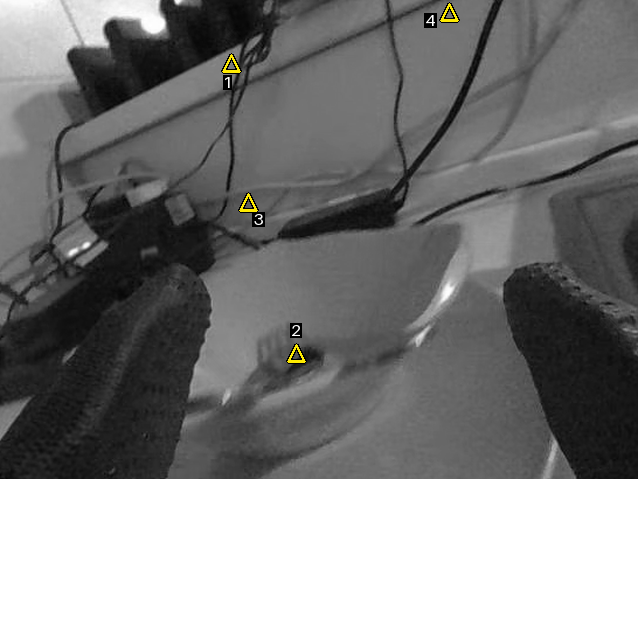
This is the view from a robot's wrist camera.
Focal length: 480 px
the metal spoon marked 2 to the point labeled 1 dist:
39.6 centimetres
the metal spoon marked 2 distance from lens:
26.1 centimetres
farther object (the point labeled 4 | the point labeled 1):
The point labeled 1
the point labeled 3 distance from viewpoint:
61.1 centimetres
